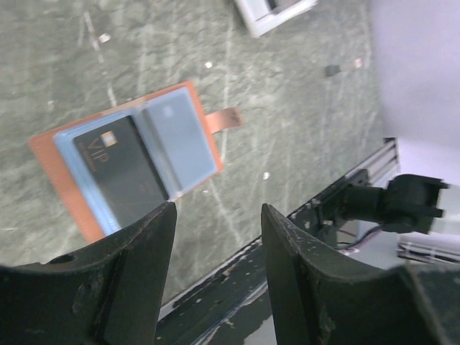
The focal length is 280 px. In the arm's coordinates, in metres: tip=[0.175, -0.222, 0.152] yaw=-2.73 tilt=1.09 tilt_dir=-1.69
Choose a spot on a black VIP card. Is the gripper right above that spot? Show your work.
Black VIP card: pixel (118, 169)
Where the gripper would land: (128, 196)
Gap right in the image ≈ -0.009 m
Gap up in the image ≈ 0.024 m
Image right, in the arm's axes = (cos(yaw), sin(yaw)) = (cos(-2.73), sin(-2.73)) = (-0.916, -0.400)
Image up, in the arm's axes = (-sin(yaw), cos(yaw)) = (0.400, -0.916)
Move = gap right × image right + gap up × image up = -0.009 × (-0.916, -0.400) + 0.024 × (0.400, -0.916) = (0.018, -0.018) m
New position = tip + move = (0.175, -0.222) + (0.018, -0.018) = (0.193, -0.240) m
Length of the move = √(0.018² + (-0.018)²) = 0.025 m
Lined up (within 0.02 m)? 0.025 ≥ 0.02, so no
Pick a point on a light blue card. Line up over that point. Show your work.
Light blue card: pixel (180, 133)
Where the gripper would land: (128, 196)
Gap right in the image ≈ 0.051 m
Gap up in the image ≈ 0.060 m
Image right, in the arm's axes = (cos(yaw), sin(yaw)) = (cos(-2.73), sin(-2.73)) = (-0.916, -0.400)
Image up, in the arm's axes = (-sin(yaw), cos(yaw)) = (0.400, -0.916)
Move = gap right × image right + gap up × image up = 0.051 × (-0.916, -0.400) + 0.060 × (0.400, -0.916) = (-0.023, -0.075) m
New position = tip + move = (0.175, -0.222) + (-0.023, -0.075) = (0.152, -0.297) m
Length of the move = √((-0.023)² + (-0.075)²) = 0.078 m
Lined up already (within 0.02 m)? 0.078 ≥ 0.02, so no
